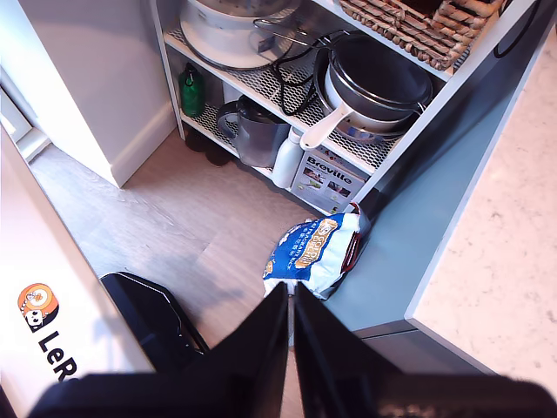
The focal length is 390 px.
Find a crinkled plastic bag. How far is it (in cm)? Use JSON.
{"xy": [316, 252], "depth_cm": 104.1}
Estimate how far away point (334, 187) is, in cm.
104.9
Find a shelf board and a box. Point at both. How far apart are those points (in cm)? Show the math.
Shelf board: at (258, 84), depth ≈ 91.8 cm
Box: at (327, 182), depth ≈ 104.6 cm
Offset across the image ≈ 28.0 cm
Depth offset = 104.6 − 91.8 = 12.8 cm
Straight-line distance = √(offset across the image² + depth offset²) = √(28.0² + 12.8²) = 30.8 cm
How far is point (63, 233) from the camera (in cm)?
42.6
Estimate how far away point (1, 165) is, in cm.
42.1
